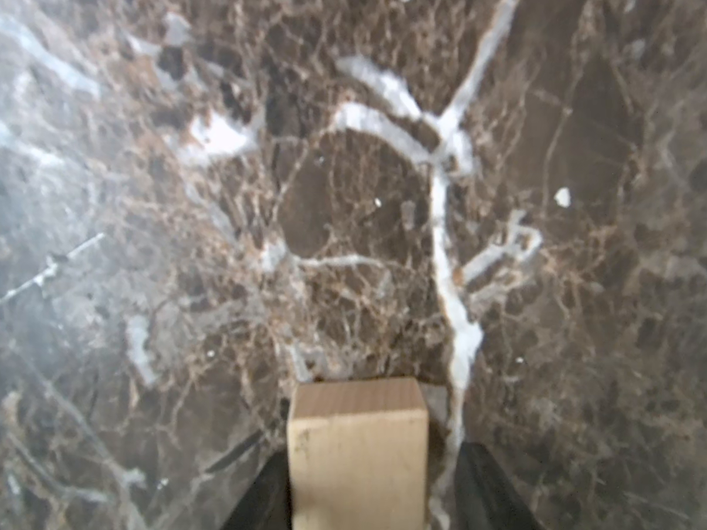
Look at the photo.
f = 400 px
For the jaws to reach the bare wood block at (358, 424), they need to travel 0.5 cm left, 2.1 cm up and 0.6 cm back.
